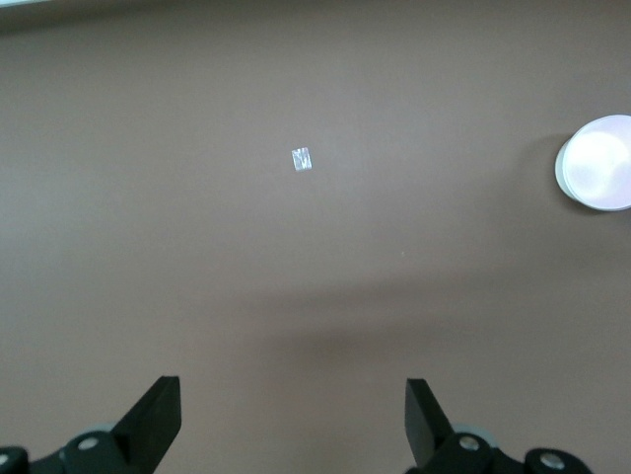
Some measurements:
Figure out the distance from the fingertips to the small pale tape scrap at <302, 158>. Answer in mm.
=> 437
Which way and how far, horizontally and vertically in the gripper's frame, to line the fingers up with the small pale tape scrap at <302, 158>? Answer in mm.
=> left by 14, up by 148
